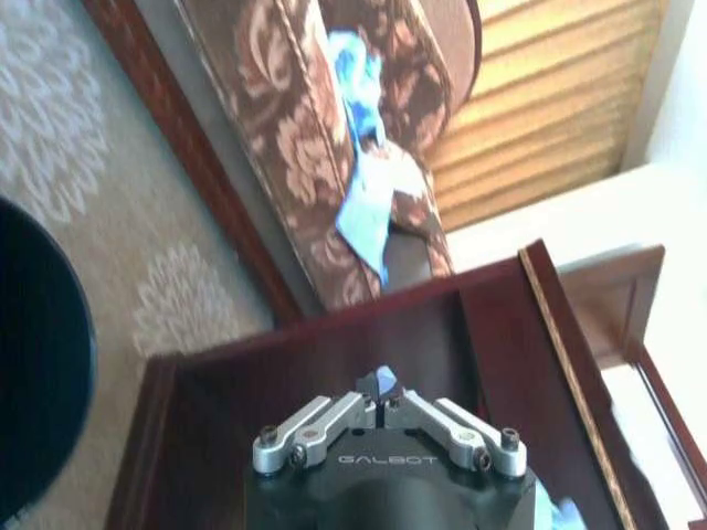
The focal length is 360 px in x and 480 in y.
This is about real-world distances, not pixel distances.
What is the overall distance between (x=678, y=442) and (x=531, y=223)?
1473 mm

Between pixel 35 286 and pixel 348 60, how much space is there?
0.955 metres

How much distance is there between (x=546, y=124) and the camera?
285.9cm

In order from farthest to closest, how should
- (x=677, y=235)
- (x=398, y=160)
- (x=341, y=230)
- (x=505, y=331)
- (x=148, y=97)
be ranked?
1. (x=677, y=235)
2. (x=398, y=160)
3. (x=341, y=230)
4. (x=148, y=97)
5. (x=505, y=331)

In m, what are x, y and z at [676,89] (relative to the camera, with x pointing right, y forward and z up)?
(2.158, 2.428, 0.905)

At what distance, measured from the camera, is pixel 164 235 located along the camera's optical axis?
889 millimetres

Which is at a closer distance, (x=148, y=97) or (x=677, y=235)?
(x=148, y=97)

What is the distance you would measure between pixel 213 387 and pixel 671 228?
113.42 inches

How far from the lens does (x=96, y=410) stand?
0.630 m

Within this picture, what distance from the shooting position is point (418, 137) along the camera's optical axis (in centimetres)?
165.9

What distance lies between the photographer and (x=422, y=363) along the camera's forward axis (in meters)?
0.642

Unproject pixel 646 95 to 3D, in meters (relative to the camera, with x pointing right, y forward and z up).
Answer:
(2.194, 2.719, 0.985)

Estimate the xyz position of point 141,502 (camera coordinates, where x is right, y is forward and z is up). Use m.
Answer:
(-0.373, 0.613, -0.304)

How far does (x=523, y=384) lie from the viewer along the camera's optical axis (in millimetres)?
574

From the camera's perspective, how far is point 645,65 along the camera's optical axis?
2.652 metres

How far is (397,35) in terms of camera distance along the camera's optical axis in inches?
53.64

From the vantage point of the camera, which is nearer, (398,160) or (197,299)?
(197,299)

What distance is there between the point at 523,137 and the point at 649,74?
35.89 inches

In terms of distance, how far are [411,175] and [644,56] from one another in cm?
238.7

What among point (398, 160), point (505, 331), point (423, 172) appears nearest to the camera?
point (505, 331)

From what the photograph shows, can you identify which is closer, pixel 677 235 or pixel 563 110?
pixel 677 235

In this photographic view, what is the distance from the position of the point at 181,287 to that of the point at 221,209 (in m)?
0.184

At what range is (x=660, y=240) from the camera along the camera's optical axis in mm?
2382
